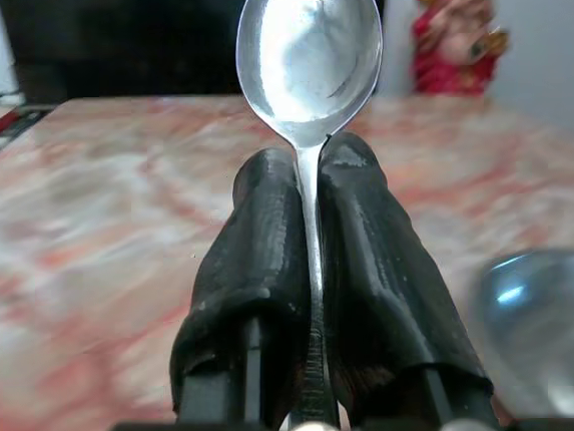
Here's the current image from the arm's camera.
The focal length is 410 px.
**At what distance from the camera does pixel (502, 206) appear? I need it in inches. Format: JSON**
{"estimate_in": 16.5}

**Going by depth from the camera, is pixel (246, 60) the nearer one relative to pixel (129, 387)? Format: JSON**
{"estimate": true}

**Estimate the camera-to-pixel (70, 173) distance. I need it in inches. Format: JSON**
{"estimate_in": 19.6}

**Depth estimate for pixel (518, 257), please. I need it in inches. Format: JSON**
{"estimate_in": 12.1}

